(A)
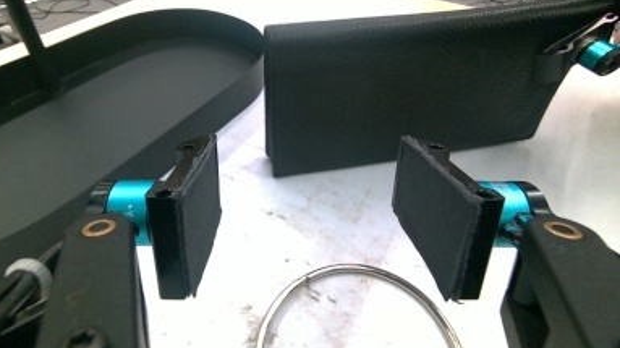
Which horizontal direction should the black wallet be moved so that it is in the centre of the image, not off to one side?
Left
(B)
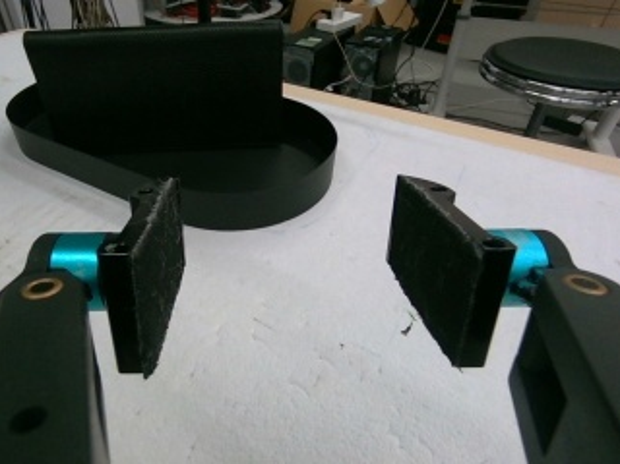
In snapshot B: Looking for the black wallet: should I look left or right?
Left
